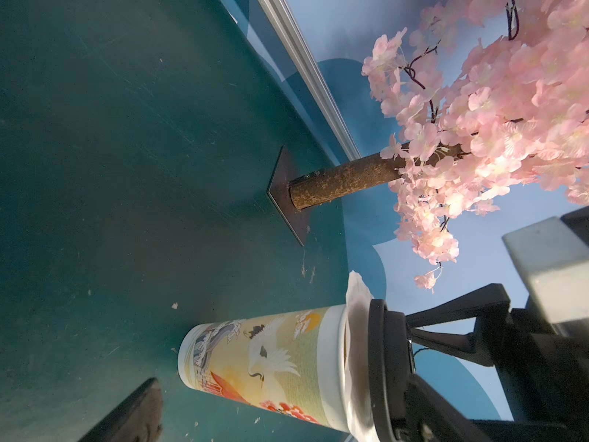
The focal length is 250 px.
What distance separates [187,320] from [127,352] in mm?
60

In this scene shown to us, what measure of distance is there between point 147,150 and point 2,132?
0.320ft

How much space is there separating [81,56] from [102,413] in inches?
10.45

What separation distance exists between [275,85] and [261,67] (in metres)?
0.05

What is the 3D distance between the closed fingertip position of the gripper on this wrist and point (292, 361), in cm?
7.9

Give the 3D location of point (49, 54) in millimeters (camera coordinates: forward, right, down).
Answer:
(184, -185, -118)

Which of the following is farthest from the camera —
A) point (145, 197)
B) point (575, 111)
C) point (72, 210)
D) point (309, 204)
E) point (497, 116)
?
point (309, 204)

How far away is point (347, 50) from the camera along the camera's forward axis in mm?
521

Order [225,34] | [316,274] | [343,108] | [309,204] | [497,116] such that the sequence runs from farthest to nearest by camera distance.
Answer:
[343,108]
[316,274]
[309,204]
[225,34]
[497,116]

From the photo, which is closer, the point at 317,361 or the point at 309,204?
the point at 317,361

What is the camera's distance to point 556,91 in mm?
260

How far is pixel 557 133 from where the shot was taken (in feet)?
0.89

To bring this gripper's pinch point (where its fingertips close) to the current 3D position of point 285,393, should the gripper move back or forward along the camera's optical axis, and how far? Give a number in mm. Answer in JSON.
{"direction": "forward", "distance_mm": 70}

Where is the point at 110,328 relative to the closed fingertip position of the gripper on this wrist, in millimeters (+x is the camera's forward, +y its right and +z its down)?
(91, -140, 25)

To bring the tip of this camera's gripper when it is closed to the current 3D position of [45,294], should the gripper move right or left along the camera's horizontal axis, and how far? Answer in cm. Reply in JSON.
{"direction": "left", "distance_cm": 16.2}

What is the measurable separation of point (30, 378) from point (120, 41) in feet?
0.89

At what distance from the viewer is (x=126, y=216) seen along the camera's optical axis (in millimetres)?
211

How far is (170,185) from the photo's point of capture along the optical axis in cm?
25.5

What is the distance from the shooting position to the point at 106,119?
21.1 cm

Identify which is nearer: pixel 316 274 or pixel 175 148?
pixel 175 148

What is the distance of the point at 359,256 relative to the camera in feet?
2.51

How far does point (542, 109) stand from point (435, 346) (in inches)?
10.09

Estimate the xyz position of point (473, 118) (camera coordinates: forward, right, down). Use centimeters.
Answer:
(30.9, 21.3, -11.4)

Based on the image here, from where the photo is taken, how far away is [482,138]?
12.33 inches

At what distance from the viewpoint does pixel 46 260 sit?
0.16 meters

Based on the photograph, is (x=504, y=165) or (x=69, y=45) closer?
(x=69, y=45)

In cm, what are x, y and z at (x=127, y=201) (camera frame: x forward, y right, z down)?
(21.4, -14.8, -1.6)
